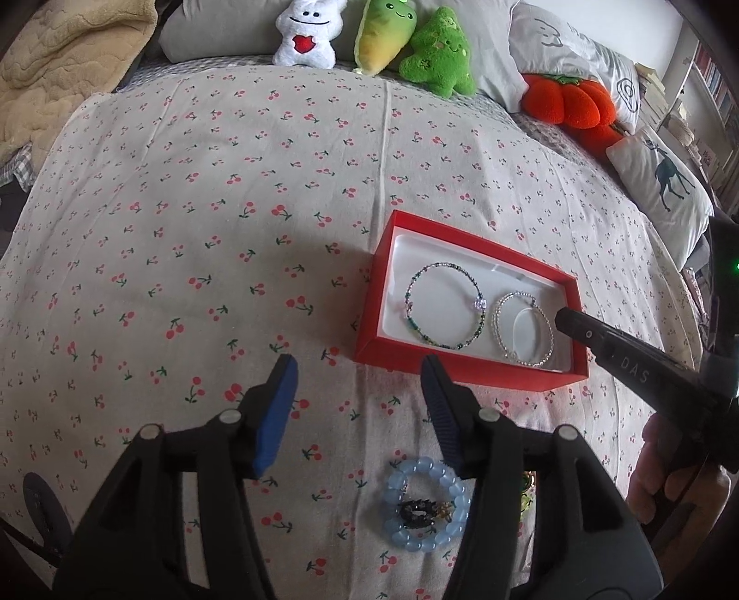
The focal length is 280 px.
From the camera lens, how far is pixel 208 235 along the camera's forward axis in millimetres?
206

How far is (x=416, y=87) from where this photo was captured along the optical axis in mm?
438

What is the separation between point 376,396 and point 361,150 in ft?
0.812

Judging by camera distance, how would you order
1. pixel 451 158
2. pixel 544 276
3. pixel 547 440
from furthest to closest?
pixel 451 158
pixel 544 276
pixel 547 440

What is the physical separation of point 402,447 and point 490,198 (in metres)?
0.270

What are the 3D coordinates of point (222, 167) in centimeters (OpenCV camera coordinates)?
(-13.3, -12.2, 24.1)

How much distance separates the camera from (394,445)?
6.39 inches

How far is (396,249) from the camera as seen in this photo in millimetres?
188

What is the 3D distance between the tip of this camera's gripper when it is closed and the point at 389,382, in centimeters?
6.2

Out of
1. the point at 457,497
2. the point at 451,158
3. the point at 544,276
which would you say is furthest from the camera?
the point at 451,158

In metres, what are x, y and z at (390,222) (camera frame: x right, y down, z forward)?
(0.022, -0.044, 0.180)

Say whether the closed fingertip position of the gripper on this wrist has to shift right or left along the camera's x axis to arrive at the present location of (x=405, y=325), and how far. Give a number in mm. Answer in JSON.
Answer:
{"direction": "right", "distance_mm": 29}

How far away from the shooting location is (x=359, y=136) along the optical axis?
28.8 centimetres

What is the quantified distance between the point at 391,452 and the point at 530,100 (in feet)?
2.716

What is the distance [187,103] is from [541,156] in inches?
21.01

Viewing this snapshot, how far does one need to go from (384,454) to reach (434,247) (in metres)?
0.144

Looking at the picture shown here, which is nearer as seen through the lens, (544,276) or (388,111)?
(544,276)

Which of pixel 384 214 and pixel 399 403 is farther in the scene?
pixel 384 214

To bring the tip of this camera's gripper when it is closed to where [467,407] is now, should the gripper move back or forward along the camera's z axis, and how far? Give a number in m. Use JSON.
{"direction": "back", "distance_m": 0.051}

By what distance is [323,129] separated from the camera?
282 millimetres

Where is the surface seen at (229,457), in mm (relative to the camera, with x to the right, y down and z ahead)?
(-32, 42, 57)

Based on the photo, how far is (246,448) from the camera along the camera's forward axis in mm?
65

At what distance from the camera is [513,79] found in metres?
0.477

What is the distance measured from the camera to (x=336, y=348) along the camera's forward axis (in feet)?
0.613

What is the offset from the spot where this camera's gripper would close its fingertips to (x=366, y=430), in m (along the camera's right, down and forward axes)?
(0.006, 0.053, 0.033)

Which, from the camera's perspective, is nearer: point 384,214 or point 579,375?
point 579,375
